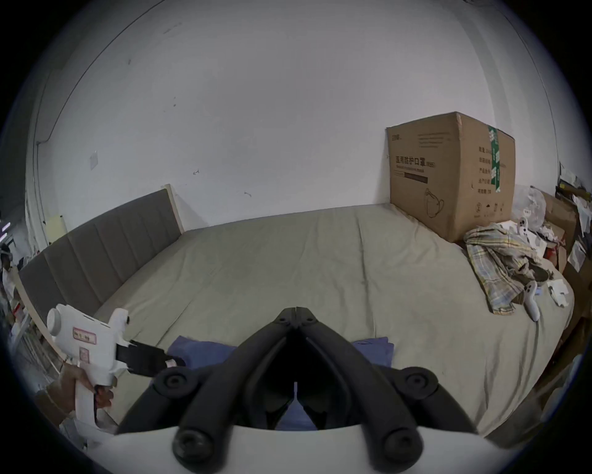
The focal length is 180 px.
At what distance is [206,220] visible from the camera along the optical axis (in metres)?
1.133

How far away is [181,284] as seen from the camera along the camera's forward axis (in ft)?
1.698

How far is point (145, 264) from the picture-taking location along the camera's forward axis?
72.2cm

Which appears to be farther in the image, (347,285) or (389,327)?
(347,285)

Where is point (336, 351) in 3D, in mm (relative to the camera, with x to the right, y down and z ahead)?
(17, 49, 63)

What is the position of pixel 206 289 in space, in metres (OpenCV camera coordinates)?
(-0.279, 0.161, 0.484)

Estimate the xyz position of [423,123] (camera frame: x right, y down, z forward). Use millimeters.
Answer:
(554, -495, 522)

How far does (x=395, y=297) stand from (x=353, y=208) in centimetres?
72.2

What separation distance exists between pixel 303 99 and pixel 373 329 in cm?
111.0

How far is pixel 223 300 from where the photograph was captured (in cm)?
43.4

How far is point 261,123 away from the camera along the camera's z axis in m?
0.877

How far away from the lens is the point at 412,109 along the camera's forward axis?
0.776 m

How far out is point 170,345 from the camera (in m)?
0.290

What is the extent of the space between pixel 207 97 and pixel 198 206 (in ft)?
2.440

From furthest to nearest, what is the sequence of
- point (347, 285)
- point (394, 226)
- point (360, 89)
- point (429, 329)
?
point (360, 89) > point (394, 226) > point (347, 285) > point (429, 329)

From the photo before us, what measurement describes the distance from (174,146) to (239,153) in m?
0.508

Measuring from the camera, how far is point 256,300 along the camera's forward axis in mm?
425

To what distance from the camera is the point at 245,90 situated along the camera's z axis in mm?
779

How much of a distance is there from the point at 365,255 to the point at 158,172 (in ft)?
4.677

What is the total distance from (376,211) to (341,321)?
0.732m

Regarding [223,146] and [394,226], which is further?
[223,146]

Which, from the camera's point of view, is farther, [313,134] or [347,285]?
[313,134]

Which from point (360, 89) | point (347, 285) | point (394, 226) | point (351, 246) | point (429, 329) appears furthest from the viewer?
point (360, 89)
